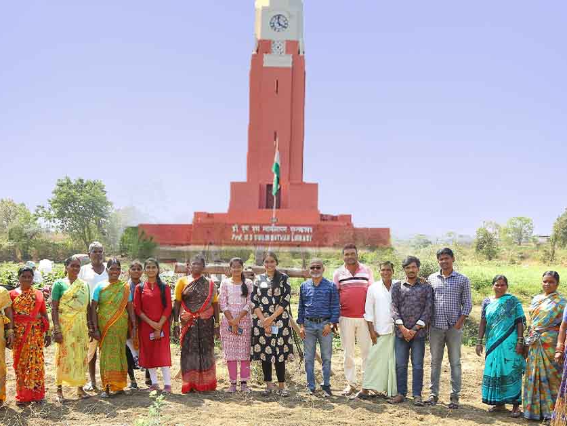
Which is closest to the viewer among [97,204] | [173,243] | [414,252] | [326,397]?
[326,397]

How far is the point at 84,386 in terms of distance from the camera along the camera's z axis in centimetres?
536

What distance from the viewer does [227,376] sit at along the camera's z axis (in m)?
6.13

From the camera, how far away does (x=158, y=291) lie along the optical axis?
209 inches

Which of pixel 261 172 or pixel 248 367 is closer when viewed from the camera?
pixel 248 367

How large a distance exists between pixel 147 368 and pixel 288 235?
56.7ft

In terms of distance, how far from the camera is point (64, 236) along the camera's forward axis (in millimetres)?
35617

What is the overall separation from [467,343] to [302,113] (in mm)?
17127

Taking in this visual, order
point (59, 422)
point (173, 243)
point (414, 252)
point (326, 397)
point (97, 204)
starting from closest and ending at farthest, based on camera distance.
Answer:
1. point (59, 422)
2. point (326, 397)
3. point (414, 252)
4. point (173, 243)
5. point (97, 204)

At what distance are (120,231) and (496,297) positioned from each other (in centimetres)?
2568

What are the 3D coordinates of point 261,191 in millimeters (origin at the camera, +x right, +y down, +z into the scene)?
(-915, -873, 23673)

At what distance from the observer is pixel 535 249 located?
29915mm

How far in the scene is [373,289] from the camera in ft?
17.2

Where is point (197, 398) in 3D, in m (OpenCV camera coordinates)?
(-0.76, 1.64, 5.12)

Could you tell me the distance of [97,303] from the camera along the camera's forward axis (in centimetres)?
519

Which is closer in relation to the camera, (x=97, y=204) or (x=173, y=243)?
(x=173, y=243)

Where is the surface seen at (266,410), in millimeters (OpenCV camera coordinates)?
(-140, 1626, 4770)

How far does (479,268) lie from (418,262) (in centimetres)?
1451

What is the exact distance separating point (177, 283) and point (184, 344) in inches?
22.4

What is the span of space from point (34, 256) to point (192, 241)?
9149mm

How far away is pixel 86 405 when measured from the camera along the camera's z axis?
4.89m

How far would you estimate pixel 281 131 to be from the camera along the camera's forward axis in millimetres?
23891

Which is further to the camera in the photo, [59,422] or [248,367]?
[248,367]
